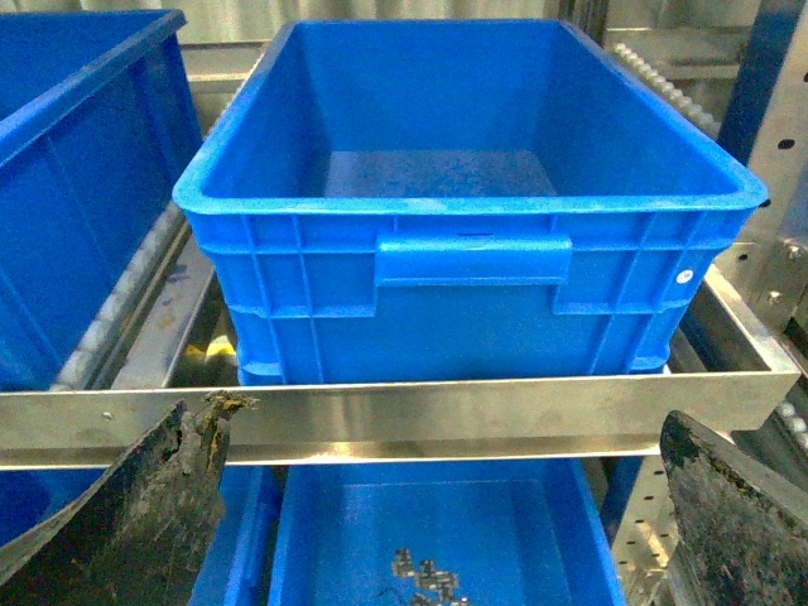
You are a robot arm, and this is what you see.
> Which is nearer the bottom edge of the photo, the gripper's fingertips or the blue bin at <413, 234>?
The gripper's fingertips are nearer the bottom of the photo than the blue bin at <413, 234>.
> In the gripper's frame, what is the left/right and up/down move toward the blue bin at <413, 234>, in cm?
You'd move 0.3 cm to the left and 3.5 cm down.
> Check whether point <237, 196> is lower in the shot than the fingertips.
No.
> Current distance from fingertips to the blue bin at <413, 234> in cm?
Looks like 19.1 cm.
